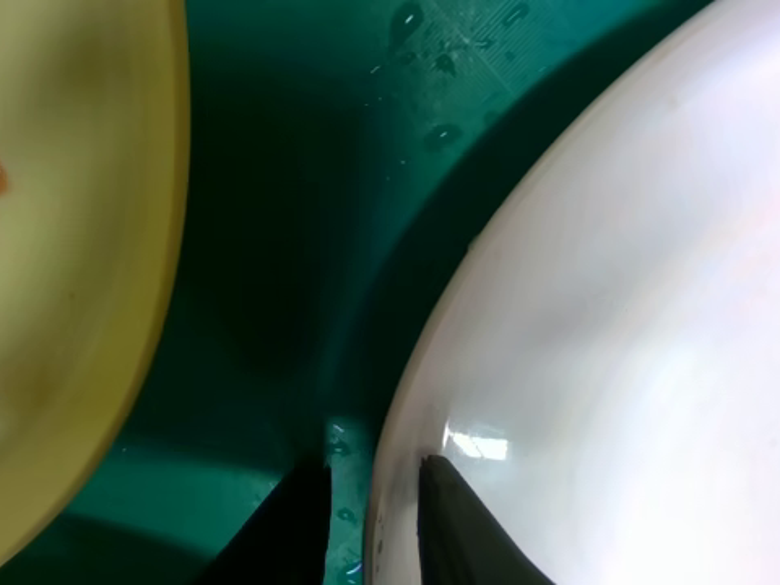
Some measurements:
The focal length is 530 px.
Operator: Please say distance from gripper finger tip until the white plate @ x=667, y=299. [millimeters] A rough figure will do. Answer in JSON.
Robot: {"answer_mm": 63}
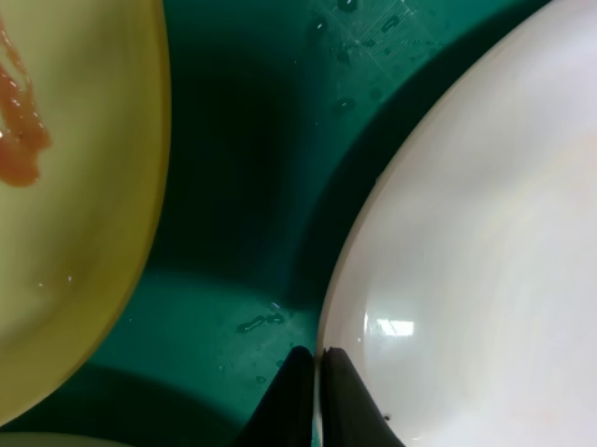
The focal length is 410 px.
Operator: Please say distance from gripper finger tip until the white plate @ x=519, y=317. [millimeters] A rough figure will do. Answer in JSON.
Robot: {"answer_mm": 56}
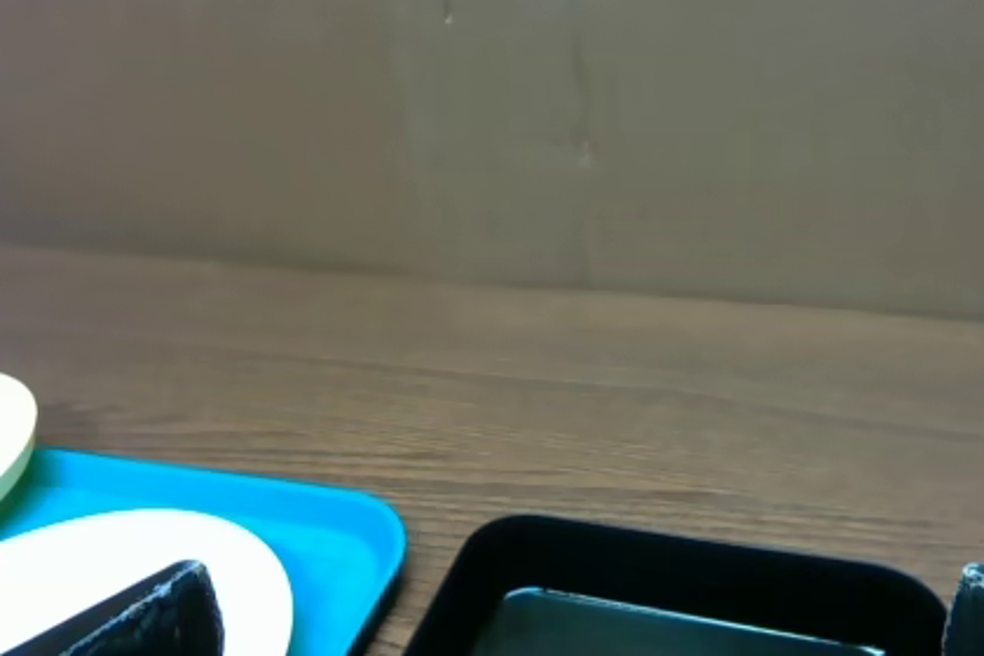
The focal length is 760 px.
Operator: Please say distance from gripper finger tip until the white plate @ x=10, y=589. [millimeters] A rough figure will do. Answer in JSON.
Robot: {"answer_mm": 359}
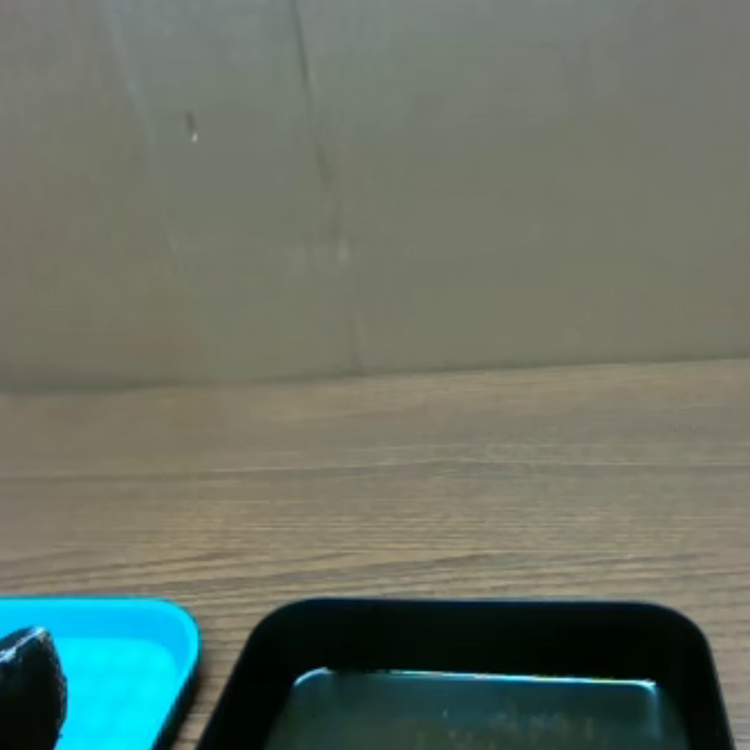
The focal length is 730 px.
Operator: Please say distance from gripper finger tip until the black tray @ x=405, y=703. [millimeters] A rough figure will do. Answer in JSON.
Robot: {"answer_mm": 242}
